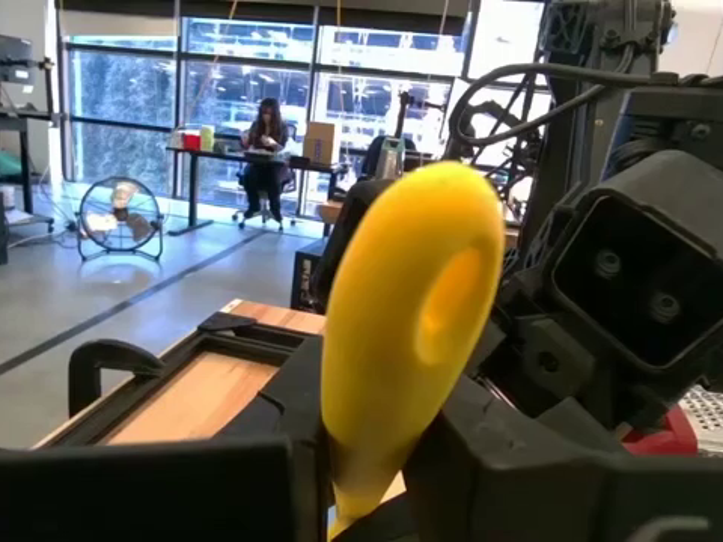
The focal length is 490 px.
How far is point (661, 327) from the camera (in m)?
0.14
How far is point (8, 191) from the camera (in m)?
3.80
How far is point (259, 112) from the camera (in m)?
3.93
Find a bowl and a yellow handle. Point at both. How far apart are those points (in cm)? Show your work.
Bowl: at (420, 294), depth ≈ 6.0 cm
Yellow handle: at (350, 481), depth ≈ 8.2 cm
Gap across the image ≈ 3.3 cm
Depth gap = 8.2 - 6.0 = 2.2 cm
Distance = √(gap across the image² + depth gap²) = √(3.3² + 2.2²) = 4.0 cm
